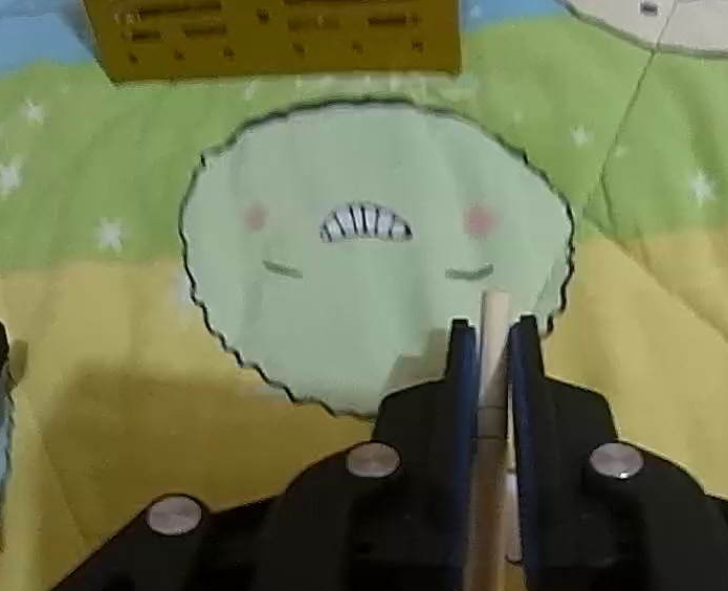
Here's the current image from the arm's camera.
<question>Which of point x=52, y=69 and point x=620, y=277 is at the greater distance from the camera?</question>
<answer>point x=52, y=69</answer>
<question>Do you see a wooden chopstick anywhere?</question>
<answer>yes</answer>
